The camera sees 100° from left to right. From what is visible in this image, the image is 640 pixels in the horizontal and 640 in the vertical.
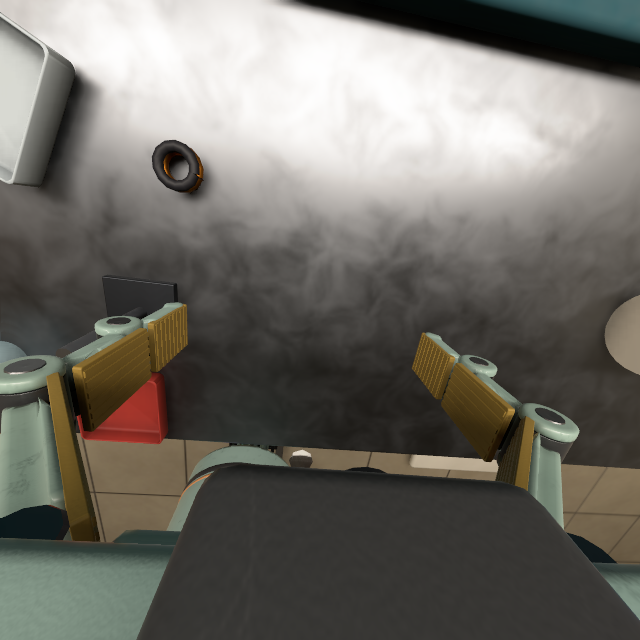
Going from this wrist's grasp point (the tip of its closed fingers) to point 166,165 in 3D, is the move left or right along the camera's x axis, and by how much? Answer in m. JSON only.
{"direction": "left", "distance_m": 0.166}

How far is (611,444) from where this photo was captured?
51.8cm

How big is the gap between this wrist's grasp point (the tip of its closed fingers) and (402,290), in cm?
22.8

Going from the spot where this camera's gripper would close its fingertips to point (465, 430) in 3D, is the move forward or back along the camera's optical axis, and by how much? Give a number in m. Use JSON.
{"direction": "back", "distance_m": 0.059}

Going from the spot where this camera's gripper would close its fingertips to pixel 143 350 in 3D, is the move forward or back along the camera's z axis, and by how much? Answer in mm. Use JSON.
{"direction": "back", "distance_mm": 60}

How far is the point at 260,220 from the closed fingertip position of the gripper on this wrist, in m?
0.21

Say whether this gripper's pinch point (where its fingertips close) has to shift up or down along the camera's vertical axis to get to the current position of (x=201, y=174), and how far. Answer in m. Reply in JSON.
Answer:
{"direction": "up", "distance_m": 0.184}

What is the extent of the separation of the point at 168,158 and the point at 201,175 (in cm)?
3.8

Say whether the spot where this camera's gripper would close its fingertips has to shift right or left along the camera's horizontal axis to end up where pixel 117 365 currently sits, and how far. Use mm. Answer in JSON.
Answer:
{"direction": "left", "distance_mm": 84}

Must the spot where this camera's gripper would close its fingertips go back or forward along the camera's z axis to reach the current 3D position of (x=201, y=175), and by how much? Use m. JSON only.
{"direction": "forward", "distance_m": 0.106}

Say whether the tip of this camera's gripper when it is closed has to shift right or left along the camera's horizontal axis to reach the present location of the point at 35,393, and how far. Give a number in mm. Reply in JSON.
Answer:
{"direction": "left", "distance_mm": 92}

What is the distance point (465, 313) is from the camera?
40.2 cm

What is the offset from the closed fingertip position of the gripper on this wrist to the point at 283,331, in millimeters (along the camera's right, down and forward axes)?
(-44, 4, 191)

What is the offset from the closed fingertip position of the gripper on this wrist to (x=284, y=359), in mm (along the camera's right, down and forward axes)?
(-45, 48, 208)

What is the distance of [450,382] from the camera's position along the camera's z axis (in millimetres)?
163

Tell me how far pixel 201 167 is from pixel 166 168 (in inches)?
1.57

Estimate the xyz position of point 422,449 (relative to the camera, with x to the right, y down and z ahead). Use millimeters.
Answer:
(192, 242, 496)

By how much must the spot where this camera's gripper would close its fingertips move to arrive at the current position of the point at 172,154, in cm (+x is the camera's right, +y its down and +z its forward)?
(-15.7, -20.2, 9.7)

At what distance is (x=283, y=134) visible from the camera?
308mm
